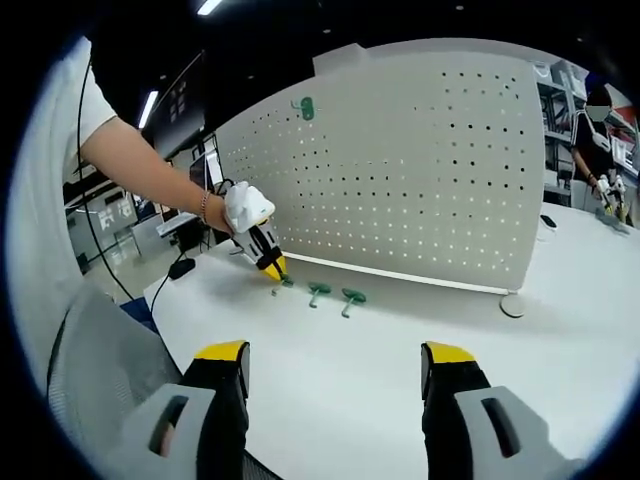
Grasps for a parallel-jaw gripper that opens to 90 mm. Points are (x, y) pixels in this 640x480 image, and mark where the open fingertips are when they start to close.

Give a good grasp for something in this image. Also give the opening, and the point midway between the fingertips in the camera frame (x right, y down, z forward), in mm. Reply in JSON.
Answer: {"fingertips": [[341, 307], [359, 290]], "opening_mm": 49, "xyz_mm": [32, 86, 336]}

